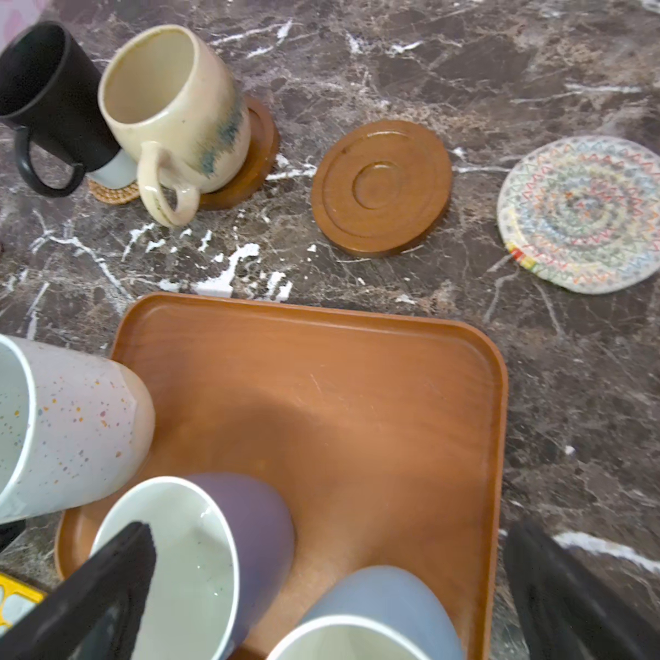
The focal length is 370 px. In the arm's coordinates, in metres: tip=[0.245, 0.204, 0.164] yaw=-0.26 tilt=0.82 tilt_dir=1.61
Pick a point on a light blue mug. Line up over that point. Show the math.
Light blue mug: at (379, 617)
Going straight down, the gripper lands at: (395, 488)
Offset right in the image: about 0.005 m, ignoring height (the point only appears left of the landing spot because of the viewpoint)
Offset up in the image: about -0.033 m
Image right, in the arm's axes = (cos(yaw), sin(yaw)) = (cos(-0.26), sin(-0.26)) = (0.966, -0.257)
Image up, in the arm's axes = (-sin(yaw), cos(yaw)) = (0.257, 0.966)
Move = offset right * image right + offset up * image up = 0.005 * (0.966, -0.257) + (-0.033) * (0.257, 0.966) = (-0.004, -0.033) m
Goal = tip + move = (0.245, 0.204) + (-0.004, -0.033) = (0.241, 0.171) m
Distance to move = sqrt((-0.004)^2 + (-0.033)^2) = 0.033 m
Lined up to begin with (within 0.02 m)? 0.033 >= 0.02, so no
